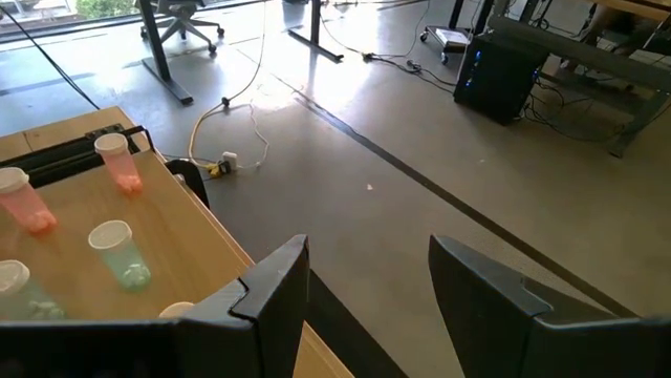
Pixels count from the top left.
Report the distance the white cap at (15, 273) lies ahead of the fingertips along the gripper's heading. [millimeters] approx. 87 millimeters
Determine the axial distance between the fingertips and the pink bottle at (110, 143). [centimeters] approx. 21.8 centimeters
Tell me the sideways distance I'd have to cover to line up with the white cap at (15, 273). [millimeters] left by 221 millimeters
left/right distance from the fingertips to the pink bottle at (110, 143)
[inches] left by 9.1 inches
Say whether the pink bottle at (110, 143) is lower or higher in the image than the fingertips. higher
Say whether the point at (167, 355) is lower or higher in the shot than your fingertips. lower
